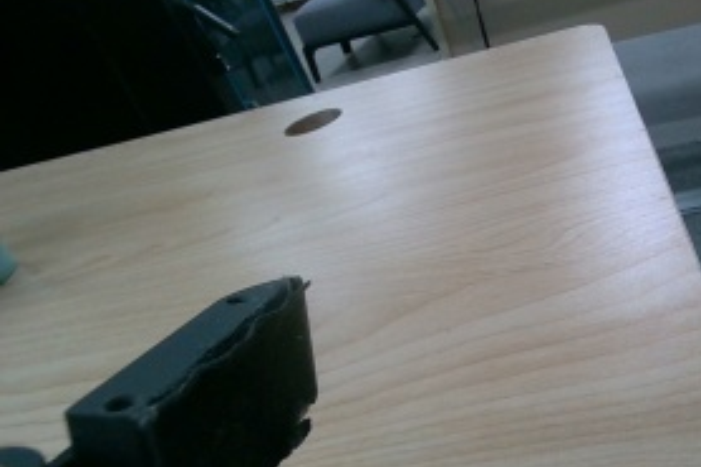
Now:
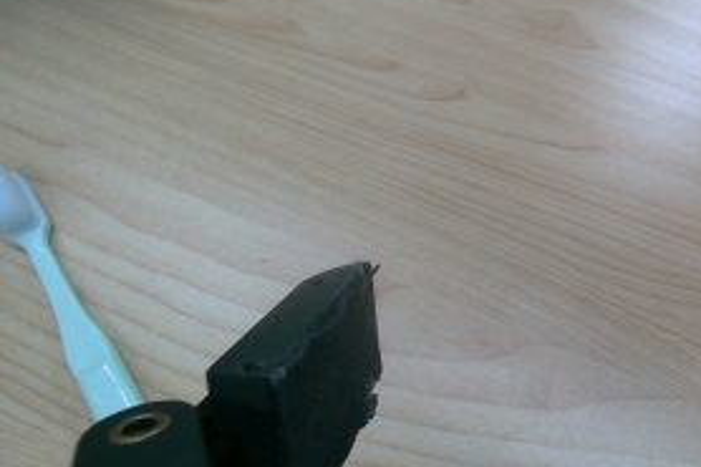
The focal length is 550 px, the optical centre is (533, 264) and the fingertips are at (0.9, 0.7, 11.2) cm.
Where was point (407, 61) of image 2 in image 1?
[238, 224]
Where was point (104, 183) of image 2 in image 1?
[8, 380]
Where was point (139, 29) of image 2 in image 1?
[48, 296]
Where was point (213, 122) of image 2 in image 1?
[93, 314]
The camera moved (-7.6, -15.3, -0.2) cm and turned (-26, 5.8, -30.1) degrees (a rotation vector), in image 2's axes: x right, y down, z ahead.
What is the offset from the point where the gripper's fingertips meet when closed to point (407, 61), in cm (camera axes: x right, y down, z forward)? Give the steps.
Match in image 1: (238, 224)
Lens distortion: small
With the camera's turn undone = (238, 224) rotated by (26, -5.8, 30.1) degrees = (239, -279)
Disparity in y = -279 - 61 = -340 px
Pixels from centre = -279 - 264 = -543 px
Depth = (focal length · move down - pixels from centre · move ahead) / disparity = (550 · (-15.3) - (-543) · (-0.2)) / (-340) = (-8415 - 108.6) / (-340) = -8523.6 / (-340) = 25.1 cm
Right of the camera = (x - centre x) · depth / focal length = (407 - 533) · 25.1 / 550 = -5.8 cm
Down from the camera = (y - centre y) · depth / focal length = (61 - 264) · 25.1 / 550 = -9.3 cm
Offset = (right, down, depth) - fingertips = (-5.8, -9.3, 25.1) - (0.9, 0.7, 11.2) = (-6.7, -10.0, 13.9) cm
Would closing now pinch that exact spot? no
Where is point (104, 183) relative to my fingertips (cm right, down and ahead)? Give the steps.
Match in image 1: (8, 380)
Lens distortion: small
With the camera's turn undone = (8, 380) rotated by (26, -5.8, 30.1) degrees = (-107, -244)
Disparity in y = -244 - 183 = -427 px
Pixels from centre = -244 - 264 = -508 px
Depth = (focal length · move down - pixels from centre · move ahead) / disparity = (550 · (-15.3) - (-508) · (-0.2)) / (-427) = (-8415 - 101.6) / (-427) = -8516.6 / (-427) = 19.9 cm
Right of the camera ≈ -15.7 cm
Down from the camera ≈ -3.0 cm
Offset = (right, down, depth) - fingertips = (-15.7, -3.0, 19.9) - (0.9, 0.7, 11.2) = (-16.6, -3.7, 8.7) cm
Would closing now pinch that exact spot? no
